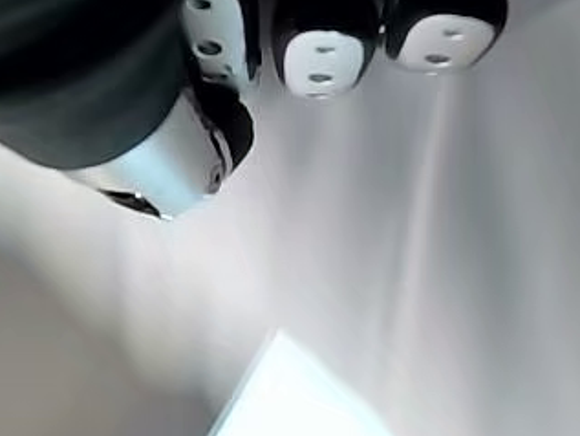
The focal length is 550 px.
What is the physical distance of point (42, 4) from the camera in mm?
52

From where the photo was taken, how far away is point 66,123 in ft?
0.219

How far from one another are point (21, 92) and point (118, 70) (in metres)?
0.011

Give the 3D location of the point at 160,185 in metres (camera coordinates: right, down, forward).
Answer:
(-0.022, -0.006, 0.094)

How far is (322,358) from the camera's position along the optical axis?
211 mm

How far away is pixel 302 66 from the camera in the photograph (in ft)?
0.312

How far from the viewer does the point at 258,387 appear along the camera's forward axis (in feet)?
0.742

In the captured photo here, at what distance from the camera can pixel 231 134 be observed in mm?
108

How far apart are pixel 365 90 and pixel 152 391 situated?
16.5 cm

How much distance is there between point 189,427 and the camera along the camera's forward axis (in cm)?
24.5

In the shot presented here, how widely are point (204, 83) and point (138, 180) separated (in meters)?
0.025

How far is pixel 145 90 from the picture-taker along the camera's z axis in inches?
2.80

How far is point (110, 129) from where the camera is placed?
2.87 inches

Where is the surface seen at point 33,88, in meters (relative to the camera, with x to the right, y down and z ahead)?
(-0.028, -0.014, 0.059)

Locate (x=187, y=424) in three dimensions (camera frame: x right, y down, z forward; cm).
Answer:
(-4.4, 8.7, 24.5)

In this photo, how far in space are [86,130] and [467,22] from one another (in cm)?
5.9
